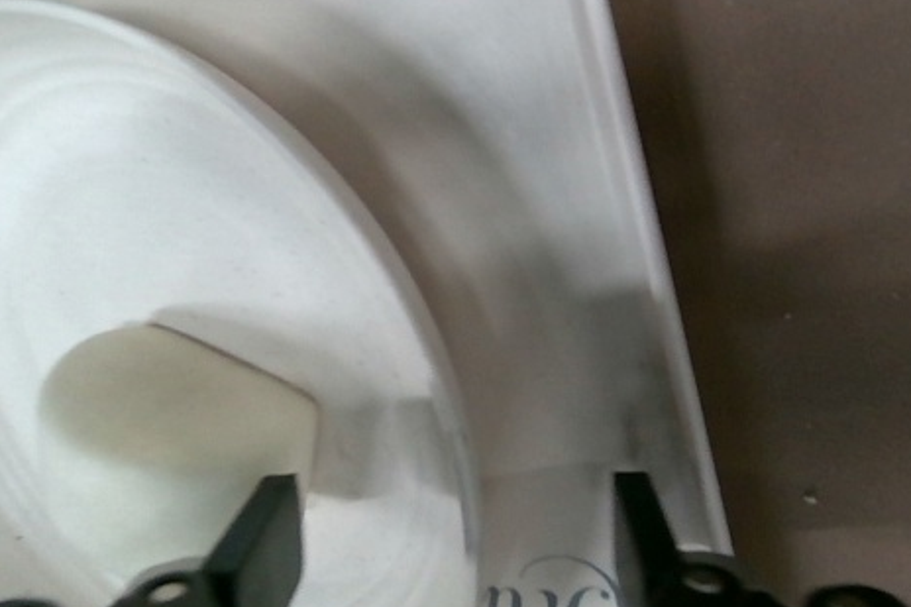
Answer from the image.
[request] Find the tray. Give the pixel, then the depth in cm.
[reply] (x=538, y=144), 14.3 centimetres
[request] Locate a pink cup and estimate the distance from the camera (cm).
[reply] The camera can't see the pink cup from here.
